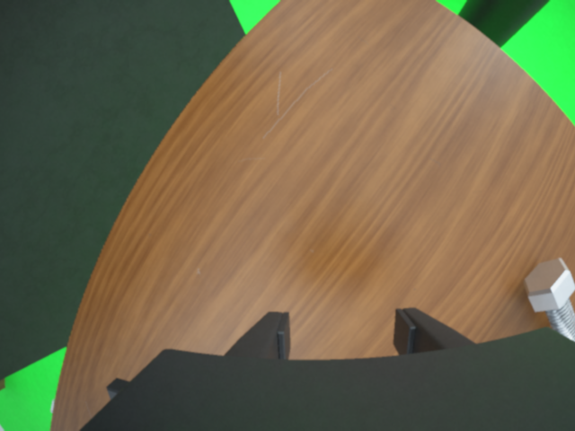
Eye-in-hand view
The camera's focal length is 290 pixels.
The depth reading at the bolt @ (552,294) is 11 centimetres.
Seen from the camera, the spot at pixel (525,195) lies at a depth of 14 centimetres.
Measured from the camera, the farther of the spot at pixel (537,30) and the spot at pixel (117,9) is the spot at pixel (537,30).
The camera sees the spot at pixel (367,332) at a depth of 15 centimetres.
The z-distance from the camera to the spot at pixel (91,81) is 27 centimetres.
